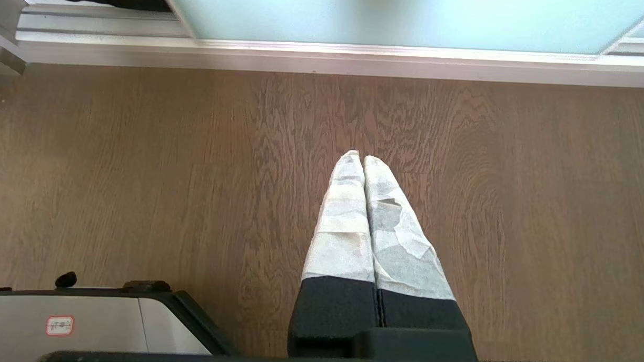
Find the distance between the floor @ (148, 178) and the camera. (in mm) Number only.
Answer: 723
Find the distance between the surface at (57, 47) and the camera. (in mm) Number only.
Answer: 741
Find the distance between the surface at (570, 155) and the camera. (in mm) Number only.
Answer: 718
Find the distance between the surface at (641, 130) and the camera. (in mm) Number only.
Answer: 727
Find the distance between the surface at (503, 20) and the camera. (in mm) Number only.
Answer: 596
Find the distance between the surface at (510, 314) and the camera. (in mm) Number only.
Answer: 651
